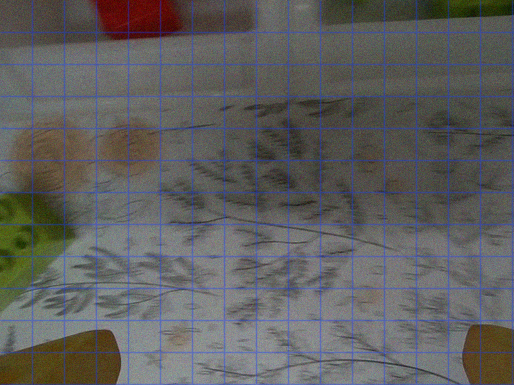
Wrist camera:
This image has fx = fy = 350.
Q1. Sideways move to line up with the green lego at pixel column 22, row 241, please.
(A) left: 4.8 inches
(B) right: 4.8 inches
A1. (A) left: 4.8 inches

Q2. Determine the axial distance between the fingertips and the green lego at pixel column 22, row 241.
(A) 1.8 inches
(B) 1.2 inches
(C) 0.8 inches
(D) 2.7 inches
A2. (D) 2.7 inches

